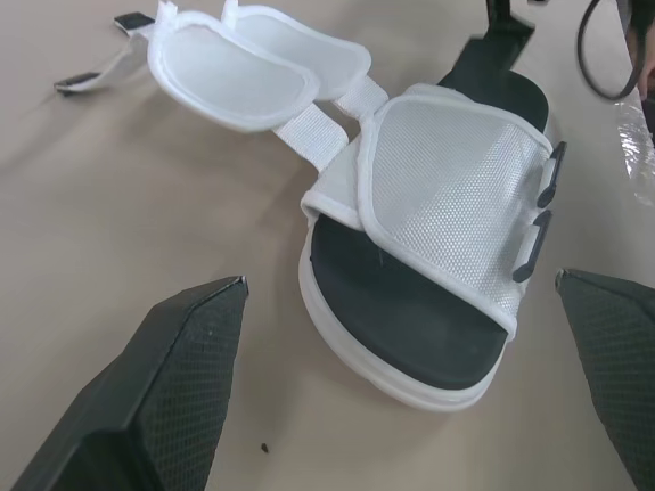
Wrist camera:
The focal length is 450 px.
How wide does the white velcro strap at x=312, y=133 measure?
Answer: 2.1 centimetres.
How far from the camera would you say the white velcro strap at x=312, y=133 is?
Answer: 17.1 centimetres.
